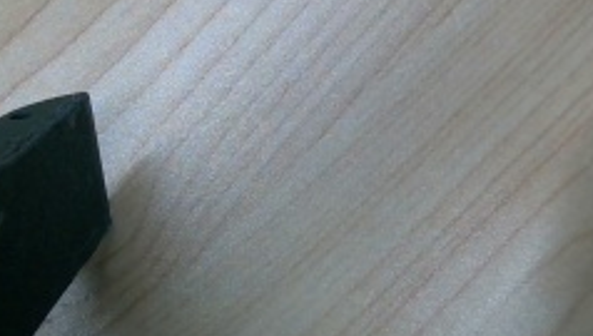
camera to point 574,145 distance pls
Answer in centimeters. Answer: Maybe 9.9 cm.
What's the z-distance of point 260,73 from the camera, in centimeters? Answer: About 10.6 cm.
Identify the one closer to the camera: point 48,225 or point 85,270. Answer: Going with point 48,225.
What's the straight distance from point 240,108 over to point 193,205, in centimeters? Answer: Close to 2.0 cm.
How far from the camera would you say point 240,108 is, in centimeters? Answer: The camera is 10.4 cm from point 240,108.
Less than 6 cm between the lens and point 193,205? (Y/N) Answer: N.
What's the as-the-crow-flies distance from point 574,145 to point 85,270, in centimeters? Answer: Somewhere around 9.1 cm.
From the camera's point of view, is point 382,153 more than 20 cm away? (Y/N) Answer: N.
